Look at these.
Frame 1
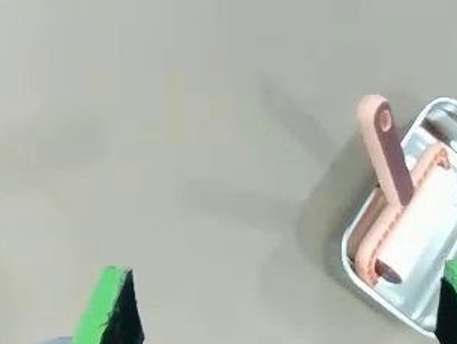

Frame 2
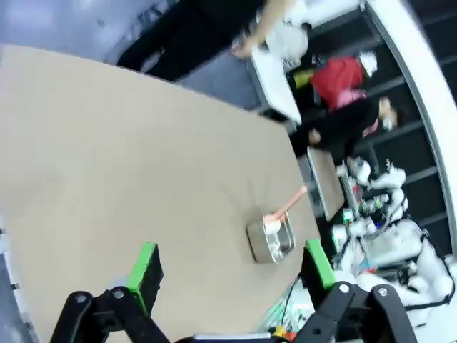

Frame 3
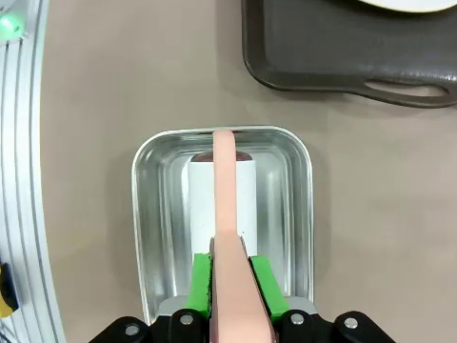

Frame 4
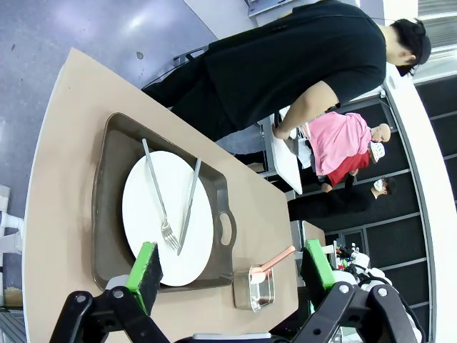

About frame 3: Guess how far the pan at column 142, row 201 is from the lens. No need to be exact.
about 249 millimeters
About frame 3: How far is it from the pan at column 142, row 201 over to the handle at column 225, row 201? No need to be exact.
about 105 millimeters
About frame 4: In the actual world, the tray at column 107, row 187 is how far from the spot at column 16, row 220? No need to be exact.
about 851 millimeters
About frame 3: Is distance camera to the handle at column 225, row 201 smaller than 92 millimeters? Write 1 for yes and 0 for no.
0
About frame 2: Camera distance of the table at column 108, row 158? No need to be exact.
about 377 millimeters
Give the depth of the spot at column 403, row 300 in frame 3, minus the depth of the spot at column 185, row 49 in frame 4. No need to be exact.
-2185 millimeters
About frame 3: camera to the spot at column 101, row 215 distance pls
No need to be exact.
about 301 millimeters
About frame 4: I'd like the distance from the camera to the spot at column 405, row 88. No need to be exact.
about 3229 millimeters
